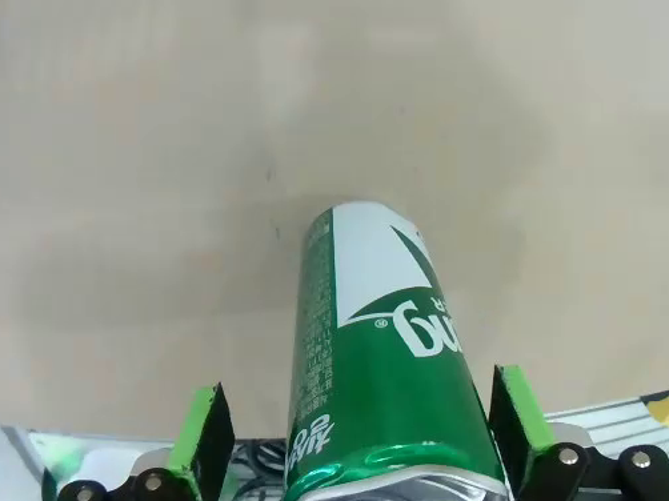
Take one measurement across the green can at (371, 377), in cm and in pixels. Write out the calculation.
Actual size ≈ 4.6 cm
Endpoints: (292, 379), (469, 376)
Size in pixels = √((469 - 292)² + (379 - 376)²) = 177 px
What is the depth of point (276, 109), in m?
0.183
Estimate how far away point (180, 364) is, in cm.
23.7
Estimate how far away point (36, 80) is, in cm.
17.2
